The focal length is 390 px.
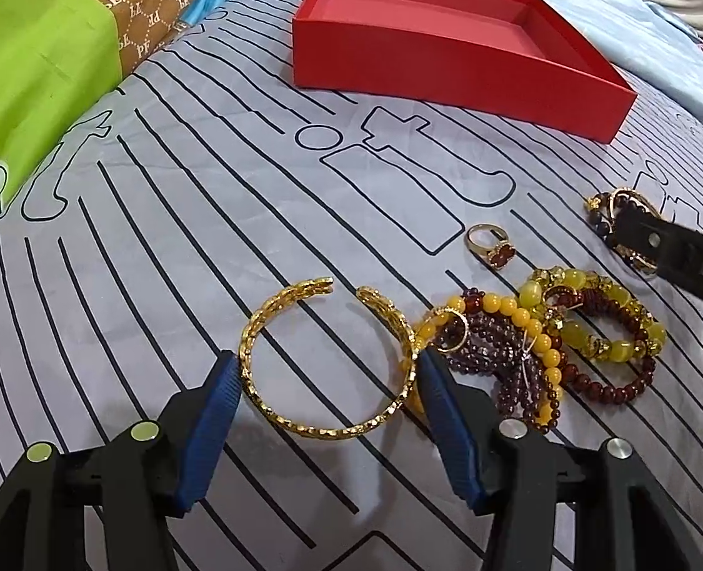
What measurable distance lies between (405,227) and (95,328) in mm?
141

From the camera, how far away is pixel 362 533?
0.351ft

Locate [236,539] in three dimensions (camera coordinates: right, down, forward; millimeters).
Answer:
(-35, 84, 102)

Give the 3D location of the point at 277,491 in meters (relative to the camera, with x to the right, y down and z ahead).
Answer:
(-0.023, 0.068, 0.112)

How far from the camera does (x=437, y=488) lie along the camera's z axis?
117mm

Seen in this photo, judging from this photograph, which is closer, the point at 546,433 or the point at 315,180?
the point at 546,433

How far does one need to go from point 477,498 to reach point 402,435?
64 millimetres

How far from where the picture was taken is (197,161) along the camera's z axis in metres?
0.18

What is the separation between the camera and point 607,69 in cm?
21.8

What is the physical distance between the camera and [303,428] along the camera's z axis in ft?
0.39

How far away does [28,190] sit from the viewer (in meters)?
0.16

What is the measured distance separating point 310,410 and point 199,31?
12.90 inches

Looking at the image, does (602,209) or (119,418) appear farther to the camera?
(602,209)

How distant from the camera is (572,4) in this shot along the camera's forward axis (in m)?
0.38

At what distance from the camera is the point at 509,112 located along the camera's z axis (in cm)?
22.5

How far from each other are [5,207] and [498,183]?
0.29 metres

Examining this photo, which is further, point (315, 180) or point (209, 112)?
point (209, 112)

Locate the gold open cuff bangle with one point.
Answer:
(325, 355)
